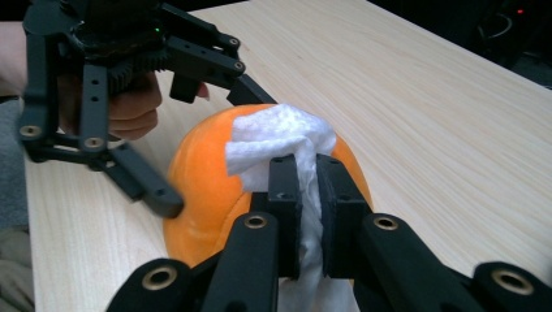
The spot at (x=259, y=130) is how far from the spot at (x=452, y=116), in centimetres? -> ~32.4 cm
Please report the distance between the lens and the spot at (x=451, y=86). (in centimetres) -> ~38.1 cm
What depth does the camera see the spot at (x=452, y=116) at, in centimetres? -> ~33.8 cm
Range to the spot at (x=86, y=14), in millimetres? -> ~142 mm
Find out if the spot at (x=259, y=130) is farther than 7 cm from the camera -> Yes
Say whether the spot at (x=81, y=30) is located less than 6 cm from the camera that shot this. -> No
